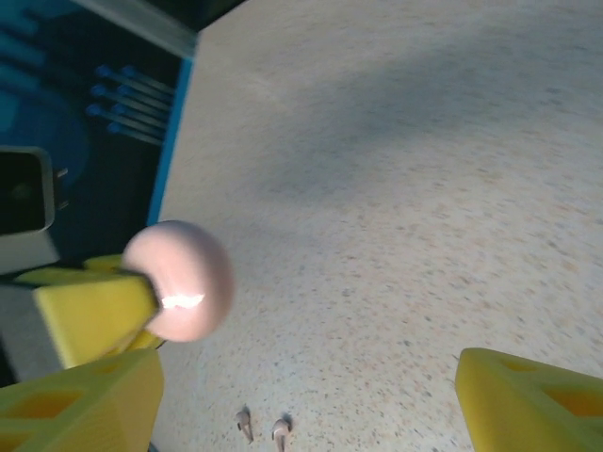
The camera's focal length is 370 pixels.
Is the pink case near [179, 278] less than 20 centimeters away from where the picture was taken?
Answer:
yes
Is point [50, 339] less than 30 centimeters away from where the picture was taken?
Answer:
yes
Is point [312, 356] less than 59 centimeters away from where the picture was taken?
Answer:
yes
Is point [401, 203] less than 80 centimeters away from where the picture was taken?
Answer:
yes
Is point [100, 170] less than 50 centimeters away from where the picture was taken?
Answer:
no
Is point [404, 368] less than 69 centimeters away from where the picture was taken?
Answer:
yes
